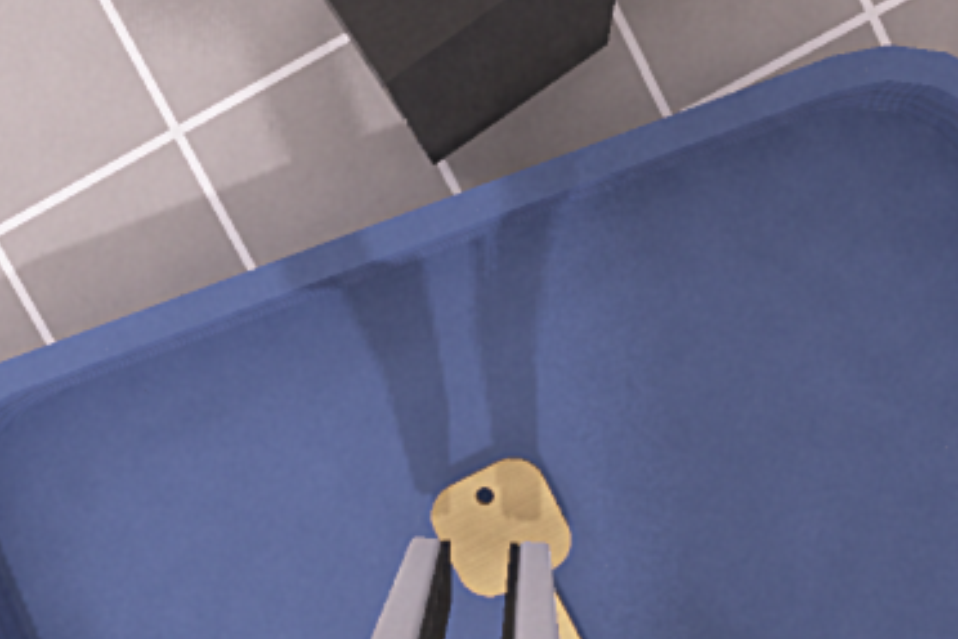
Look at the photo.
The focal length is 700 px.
the block @ (464, 11) forward separation from the fingertips along the tool axis (millimetres): 11
the key @ (488, 550) forward separation from the fingertips along the tool axis (millimetres): 13
the spot at pixel (791, 258) forward separation from the fingertips along the tool axis (millimetres): 39
the tray @ (730, 470) forward separation from the fingertips along the tool axis (millimetres): 22
the spot at pixel (781, 161) forward separation from the fingertips along the tool axis (millimetres): 46
